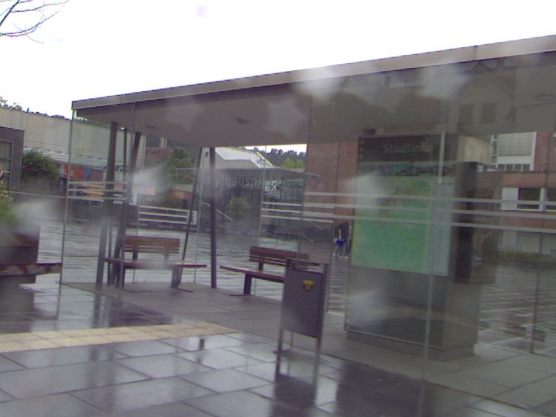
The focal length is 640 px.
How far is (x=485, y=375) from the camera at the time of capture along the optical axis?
22.2ft

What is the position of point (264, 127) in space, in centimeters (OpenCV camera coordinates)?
(-19, -103, 859)

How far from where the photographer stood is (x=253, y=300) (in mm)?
10547

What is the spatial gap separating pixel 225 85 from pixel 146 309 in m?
2.97

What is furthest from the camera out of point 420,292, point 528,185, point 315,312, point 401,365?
point 528,185

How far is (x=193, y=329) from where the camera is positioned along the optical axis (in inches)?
285

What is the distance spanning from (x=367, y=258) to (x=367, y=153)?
3.95ft

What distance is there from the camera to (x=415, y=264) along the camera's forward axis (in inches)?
293

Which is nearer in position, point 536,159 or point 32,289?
point 32,289

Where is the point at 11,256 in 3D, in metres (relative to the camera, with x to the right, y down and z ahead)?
(-3.70, 0.64, 8.51)

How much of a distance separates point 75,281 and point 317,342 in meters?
4.38

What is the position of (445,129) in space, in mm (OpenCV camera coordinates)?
(1780, -815, 7335)

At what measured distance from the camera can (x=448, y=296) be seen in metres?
7.20

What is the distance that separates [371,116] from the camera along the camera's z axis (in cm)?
754

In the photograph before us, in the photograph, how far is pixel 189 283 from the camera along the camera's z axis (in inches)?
477

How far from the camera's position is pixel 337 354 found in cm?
674

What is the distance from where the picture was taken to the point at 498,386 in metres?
6.32

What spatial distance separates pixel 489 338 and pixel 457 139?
3443mm

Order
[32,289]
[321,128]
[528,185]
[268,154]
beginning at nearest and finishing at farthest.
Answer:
1. [321,128]
2. [32,289]
3. [268,154]
4. [528,185]

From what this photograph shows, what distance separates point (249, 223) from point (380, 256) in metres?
38.1

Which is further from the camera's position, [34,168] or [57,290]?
[34,168]

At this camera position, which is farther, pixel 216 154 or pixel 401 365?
pixel 216 154

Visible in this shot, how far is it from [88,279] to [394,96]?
20.6 ft
